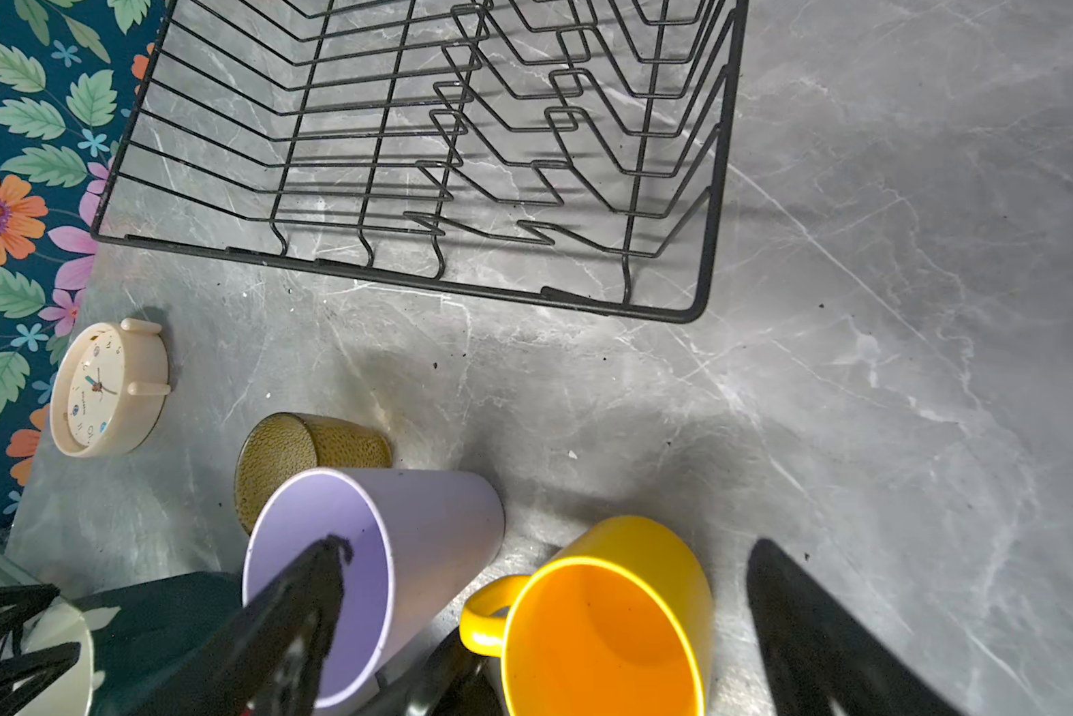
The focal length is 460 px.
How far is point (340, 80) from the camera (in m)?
0.454
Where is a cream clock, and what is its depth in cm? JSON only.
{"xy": [110, 387], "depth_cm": 45.7}
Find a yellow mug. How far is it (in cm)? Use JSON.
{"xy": [600, 643], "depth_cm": 25.5}
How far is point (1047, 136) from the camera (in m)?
0.236
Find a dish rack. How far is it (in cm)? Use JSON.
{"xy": [423, 108], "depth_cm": 40.5}
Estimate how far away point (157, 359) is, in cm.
46.4
